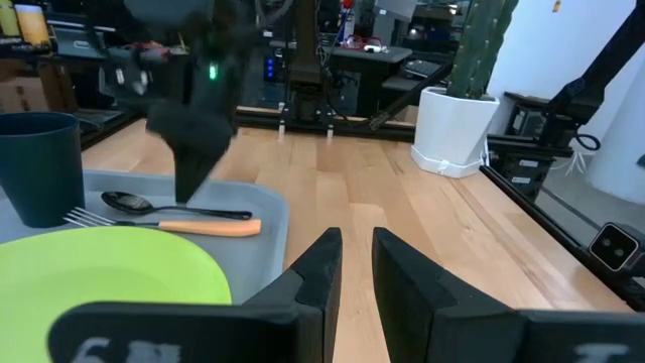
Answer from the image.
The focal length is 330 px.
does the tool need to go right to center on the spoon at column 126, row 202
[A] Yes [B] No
[B]
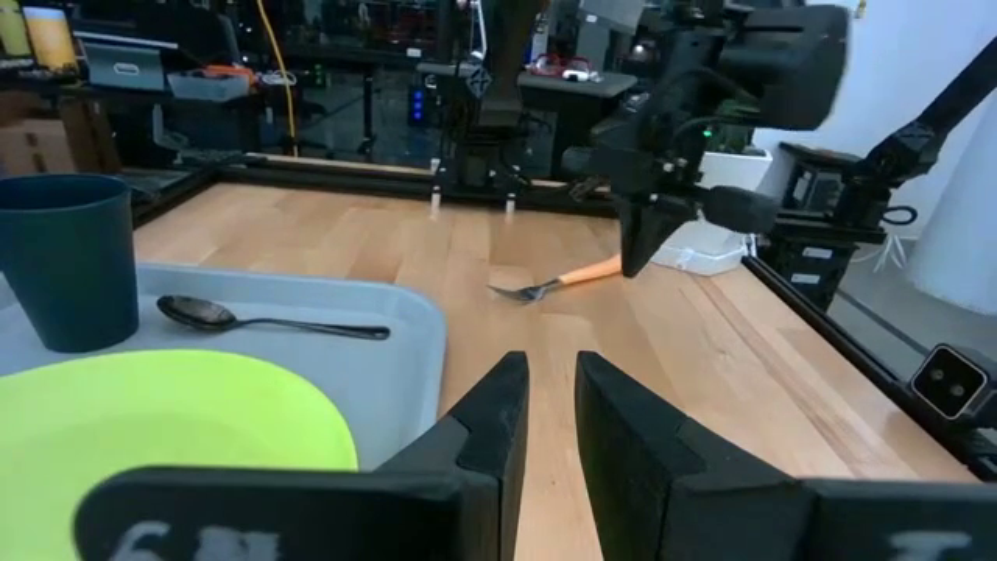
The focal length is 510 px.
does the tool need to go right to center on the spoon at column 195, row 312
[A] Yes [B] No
[B]
